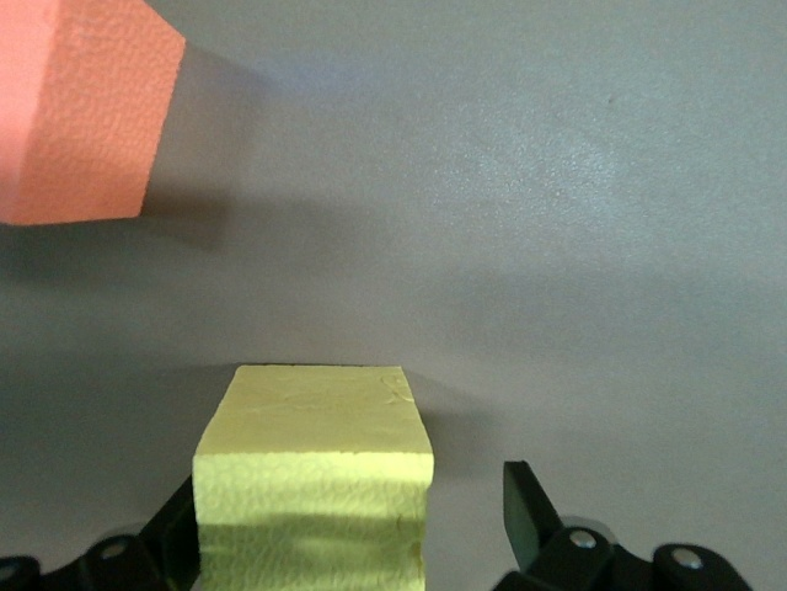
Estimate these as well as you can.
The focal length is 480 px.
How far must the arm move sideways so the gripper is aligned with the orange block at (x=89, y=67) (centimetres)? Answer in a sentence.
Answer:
Taken left-right from the claw, the orange block at (x=89, y=67) is located 6.1 centimetres left.
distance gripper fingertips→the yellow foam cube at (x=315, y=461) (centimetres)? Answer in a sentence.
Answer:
Measured from the fingertips, the yellow foam cube at (x=315, y=461) is 5.9 centimetres away.
